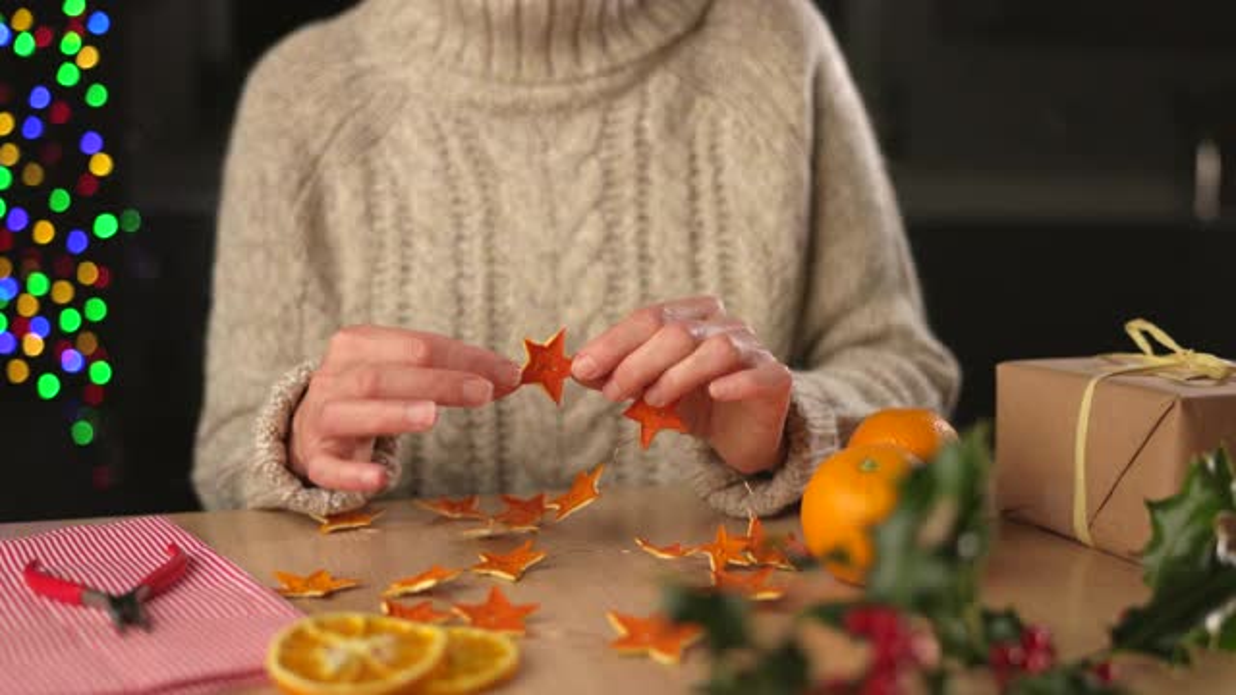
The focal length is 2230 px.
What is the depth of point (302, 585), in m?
1.191
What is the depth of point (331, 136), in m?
1.708
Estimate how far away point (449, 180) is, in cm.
170.8
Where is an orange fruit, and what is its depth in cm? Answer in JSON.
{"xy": [852, 504], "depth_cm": 118.8}
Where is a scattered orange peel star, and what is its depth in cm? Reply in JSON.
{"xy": [653, 636], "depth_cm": 109.6}
